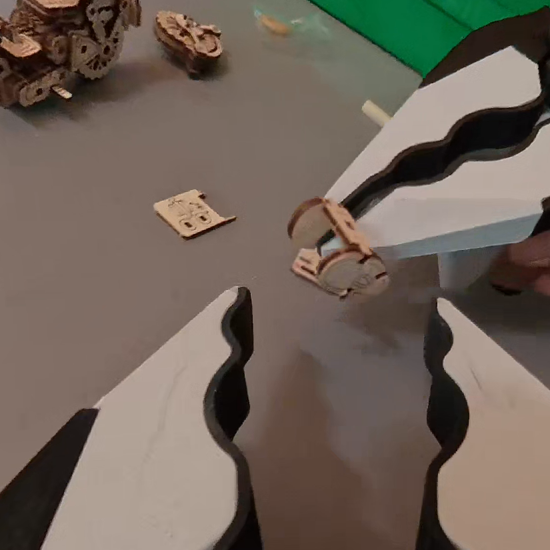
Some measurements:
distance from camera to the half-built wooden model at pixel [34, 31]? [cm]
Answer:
25.9
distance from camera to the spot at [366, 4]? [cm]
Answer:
47.8
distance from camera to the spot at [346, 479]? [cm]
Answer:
18.5
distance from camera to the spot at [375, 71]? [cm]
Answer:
45.6
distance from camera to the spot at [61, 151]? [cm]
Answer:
26.0
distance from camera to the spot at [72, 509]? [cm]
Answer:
7.6
